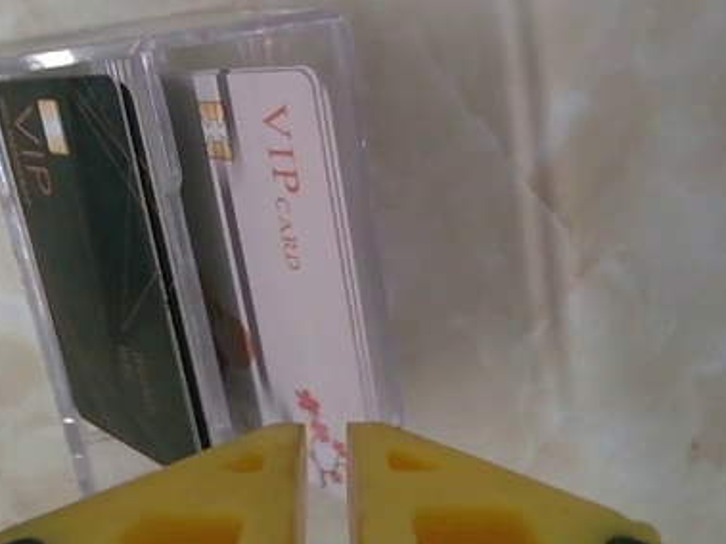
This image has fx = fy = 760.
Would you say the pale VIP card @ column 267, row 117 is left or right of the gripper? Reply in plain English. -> The side of the gripper that the pale VIP card @ column 267, row 117 is on is the left.
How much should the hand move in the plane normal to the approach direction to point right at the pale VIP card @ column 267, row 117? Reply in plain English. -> To center the pale VIP card @ column 267, row 117 on the tool axis, the gripper moves 1.0 centimeters left and 2.5 centimeters up.
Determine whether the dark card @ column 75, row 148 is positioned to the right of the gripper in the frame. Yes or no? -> No
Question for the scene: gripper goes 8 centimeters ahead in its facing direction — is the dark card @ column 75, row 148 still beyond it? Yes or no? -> No
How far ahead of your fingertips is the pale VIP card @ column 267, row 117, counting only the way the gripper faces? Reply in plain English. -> Depth-wise, along the approach, the pale VIP card @ column 267, row 117 lies in front of the fingers by 5.3 centimeters.
